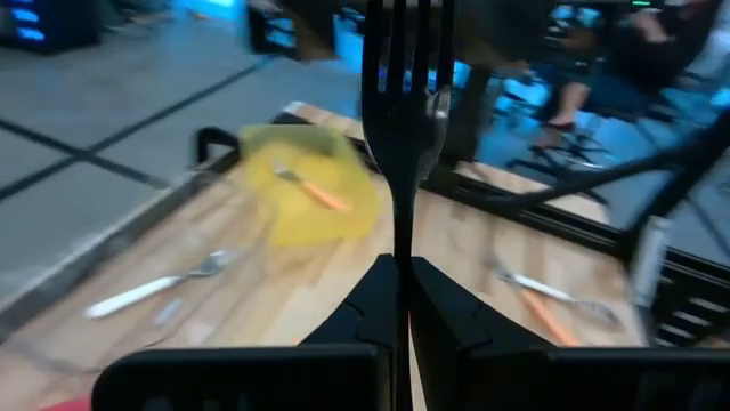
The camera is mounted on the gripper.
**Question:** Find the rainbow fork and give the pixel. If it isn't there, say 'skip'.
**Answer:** skip

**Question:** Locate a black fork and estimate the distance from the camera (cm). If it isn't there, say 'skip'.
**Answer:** (402, 103), 10.0 centimetres

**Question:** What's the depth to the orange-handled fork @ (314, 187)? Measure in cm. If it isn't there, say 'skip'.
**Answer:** About 66.6 centimetres.

